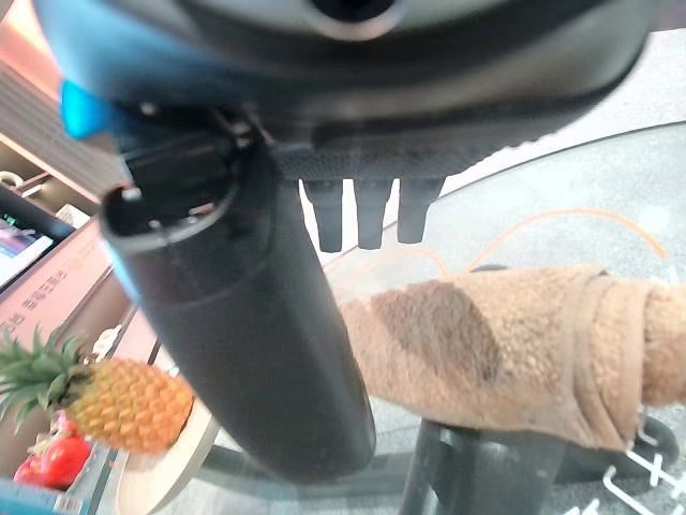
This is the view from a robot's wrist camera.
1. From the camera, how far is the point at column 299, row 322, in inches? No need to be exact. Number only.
3
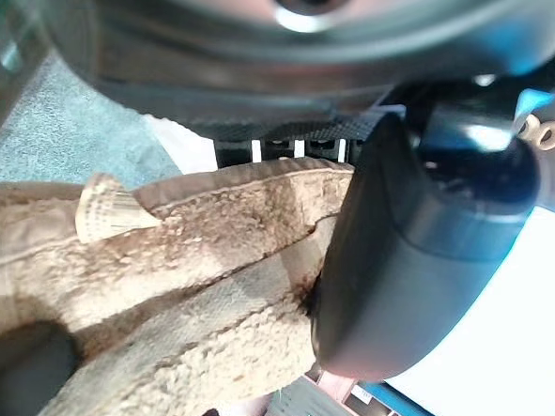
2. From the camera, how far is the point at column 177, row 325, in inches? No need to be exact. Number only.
4
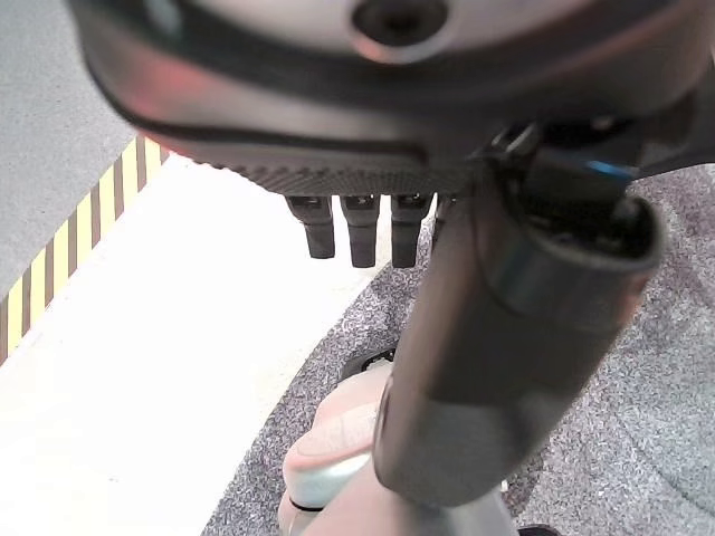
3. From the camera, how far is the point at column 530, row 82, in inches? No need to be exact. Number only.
2
